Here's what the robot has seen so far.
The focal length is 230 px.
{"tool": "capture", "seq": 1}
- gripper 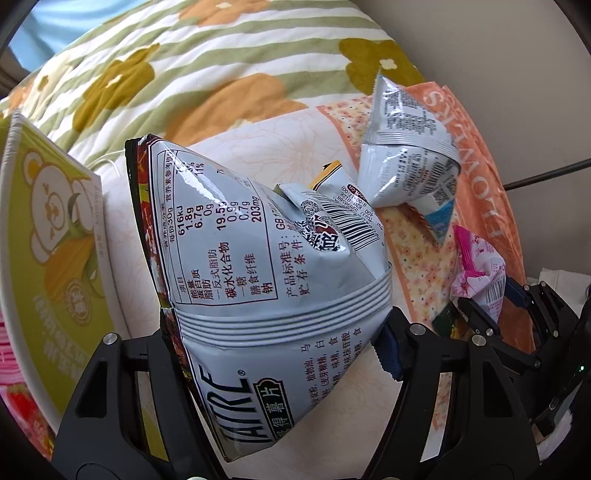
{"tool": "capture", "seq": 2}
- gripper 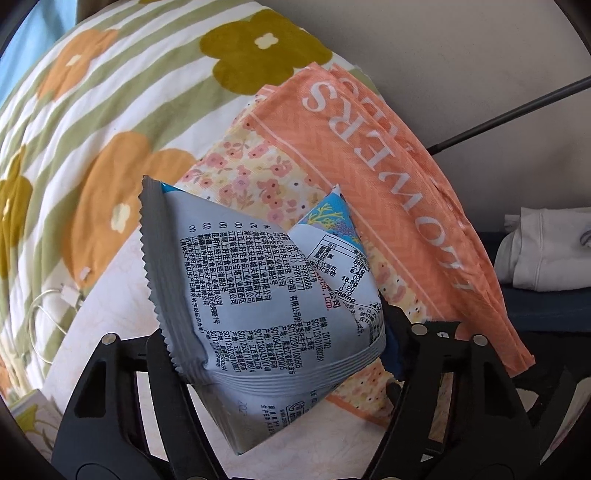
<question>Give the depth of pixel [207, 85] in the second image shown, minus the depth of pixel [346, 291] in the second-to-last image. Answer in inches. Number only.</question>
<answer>9.7</answer>
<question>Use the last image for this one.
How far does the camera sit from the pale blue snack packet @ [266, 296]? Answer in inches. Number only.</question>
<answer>2.7</answer>
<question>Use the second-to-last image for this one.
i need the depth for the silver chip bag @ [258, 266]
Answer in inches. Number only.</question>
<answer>2.4</answer>
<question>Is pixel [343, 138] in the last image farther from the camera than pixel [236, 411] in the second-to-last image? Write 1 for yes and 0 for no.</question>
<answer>1</answer>
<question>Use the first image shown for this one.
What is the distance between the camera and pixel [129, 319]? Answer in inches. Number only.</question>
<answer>5.1</answer>
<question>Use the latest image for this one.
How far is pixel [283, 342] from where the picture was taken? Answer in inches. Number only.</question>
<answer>2.5</answer>
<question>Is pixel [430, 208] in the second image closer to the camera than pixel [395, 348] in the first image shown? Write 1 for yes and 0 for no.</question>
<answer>0</answer>
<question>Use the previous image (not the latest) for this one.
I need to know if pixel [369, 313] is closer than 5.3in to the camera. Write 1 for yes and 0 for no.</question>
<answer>1</answer>
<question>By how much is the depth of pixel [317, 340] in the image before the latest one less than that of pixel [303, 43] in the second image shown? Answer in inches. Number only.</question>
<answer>11.7</answer>
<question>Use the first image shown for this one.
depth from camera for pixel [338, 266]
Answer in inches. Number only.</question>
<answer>2.7</answer>
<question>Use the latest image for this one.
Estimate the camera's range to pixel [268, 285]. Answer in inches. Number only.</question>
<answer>2.8</answer>
